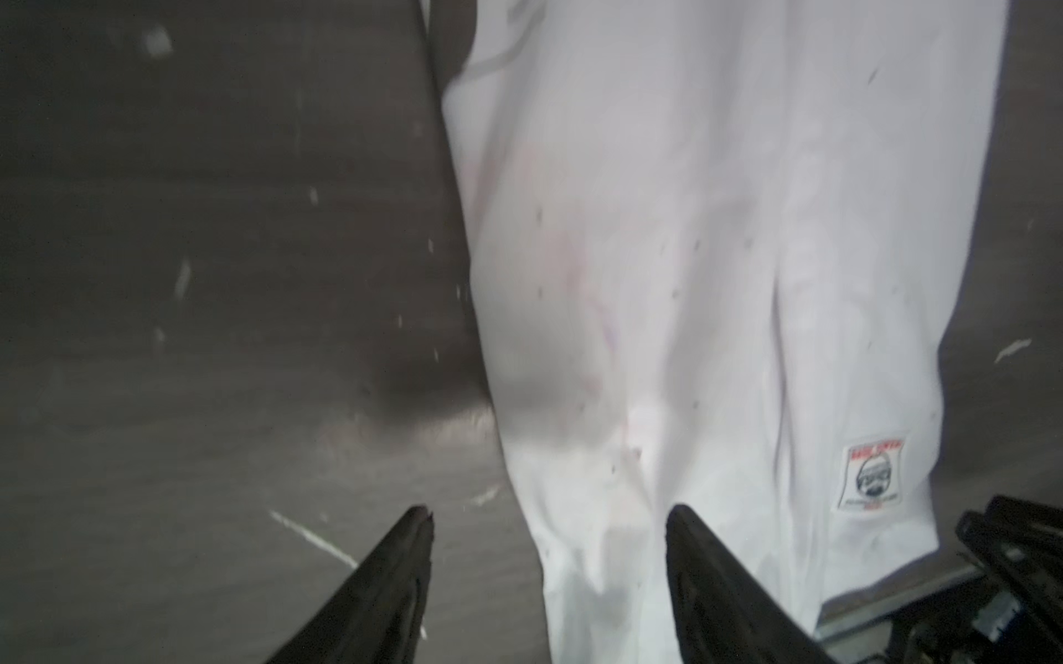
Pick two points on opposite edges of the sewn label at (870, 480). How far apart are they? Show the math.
Physical size ≈ 3.5 cm
Endpoints: (869, 510), (872, 441)
Apparent size = √((872 - 869)² + (510 - 441)²) = 69 px
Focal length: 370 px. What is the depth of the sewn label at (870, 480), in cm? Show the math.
Depth = focal length × physical size / apparent size = 370 × 3.5 / 69 = 18.8 cm
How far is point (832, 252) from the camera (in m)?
0.142
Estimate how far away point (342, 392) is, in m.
0.123
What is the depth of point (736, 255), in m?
0.131
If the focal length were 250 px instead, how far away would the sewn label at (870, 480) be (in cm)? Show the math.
Depth = focal length × physical size / apparent size = 250 × 3.5 / 69 = 12.7 cm
